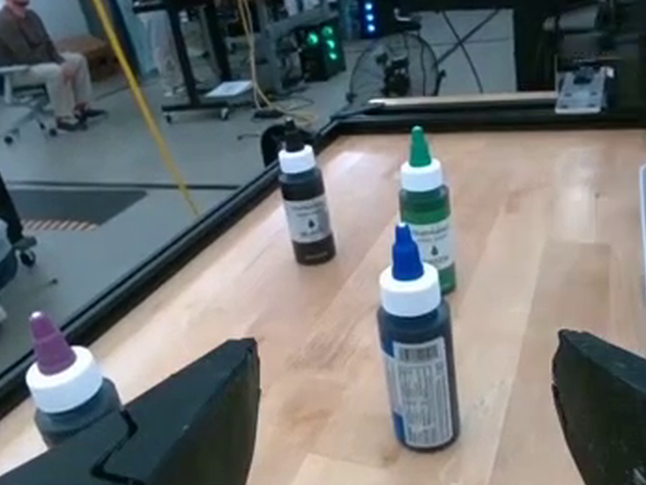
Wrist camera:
- the blue bottle real width: 3.3 cm
- the blue bottle depth estimate: 27.7 cm
